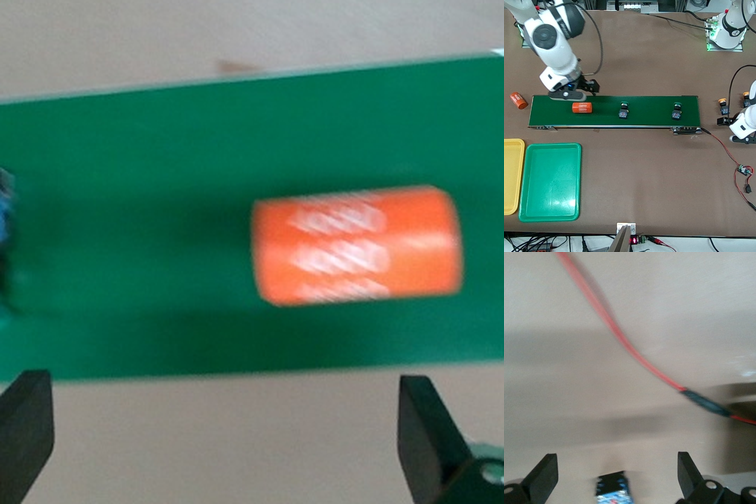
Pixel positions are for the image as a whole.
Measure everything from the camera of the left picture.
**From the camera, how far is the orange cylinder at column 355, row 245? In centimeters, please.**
22.8 cm from the camera.

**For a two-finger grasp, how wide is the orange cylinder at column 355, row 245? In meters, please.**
About 0.042 m, judging by the image.

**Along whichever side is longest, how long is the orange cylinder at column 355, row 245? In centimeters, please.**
8.1 cm, roughly.

